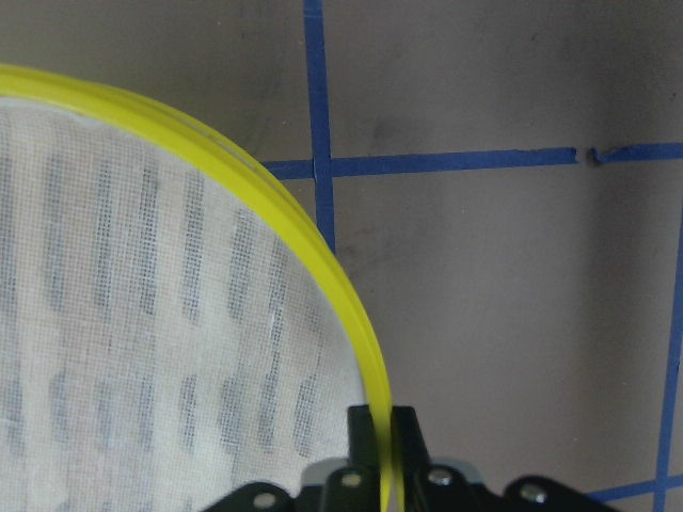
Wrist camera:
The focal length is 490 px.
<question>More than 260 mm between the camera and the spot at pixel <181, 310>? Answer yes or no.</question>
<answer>No.</answer>
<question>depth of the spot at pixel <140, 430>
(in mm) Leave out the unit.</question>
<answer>183</answer>
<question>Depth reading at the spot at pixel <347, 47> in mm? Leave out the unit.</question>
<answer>260</answer>
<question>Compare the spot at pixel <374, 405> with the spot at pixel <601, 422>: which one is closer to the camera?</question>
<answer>spot at pixel <374, 405></answer>
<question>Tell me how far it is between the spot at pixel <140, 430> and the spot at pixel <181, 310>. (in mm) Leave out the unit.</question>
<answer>51</answer>
